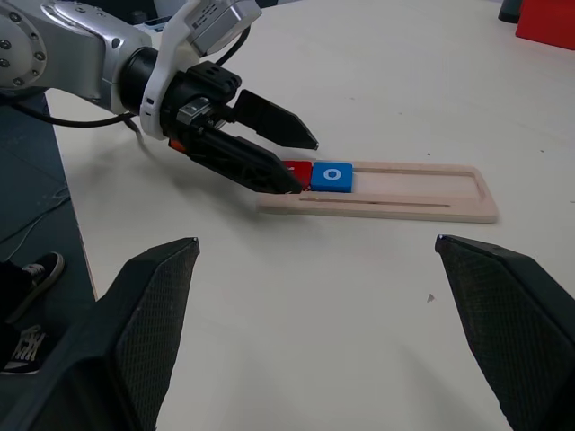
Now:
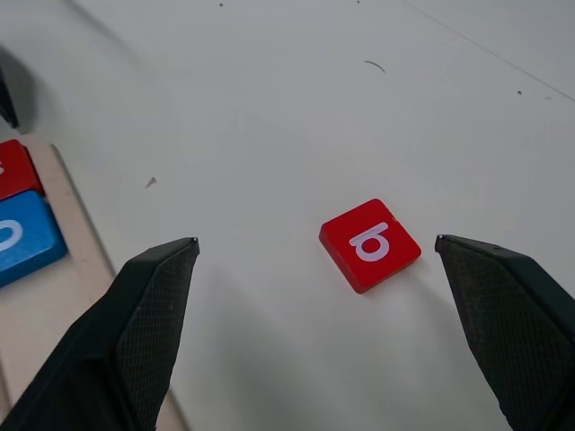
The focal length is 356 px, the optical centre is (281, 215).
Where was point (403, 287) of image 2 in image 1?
out of view
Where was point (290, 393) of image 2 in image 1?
out of view
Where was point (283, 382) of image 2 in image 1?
out of view
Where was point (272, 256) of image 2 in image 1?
hidden
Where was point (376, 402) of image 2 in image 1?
out of view
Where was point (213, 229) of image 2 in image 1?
hidden
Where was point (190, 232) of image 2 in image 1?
hidden
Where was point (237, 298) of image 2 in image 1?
hidden
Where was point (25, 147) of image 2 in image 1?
hidden
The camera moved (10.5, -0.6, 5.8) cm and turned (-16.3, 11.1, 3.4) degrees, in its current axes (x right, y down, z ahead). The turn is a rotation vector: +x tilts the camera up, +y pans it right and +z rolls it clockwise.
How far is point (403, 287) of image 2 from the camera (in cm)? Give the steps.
Match in image 1: out of view, so can't triangulate
Estimated depth ≈ 14.0 cm
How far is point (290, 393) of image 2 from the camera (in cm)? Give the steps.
Match in image 1: out of view, so can't triangulate
Estimated depth ≈ 11.8 cm
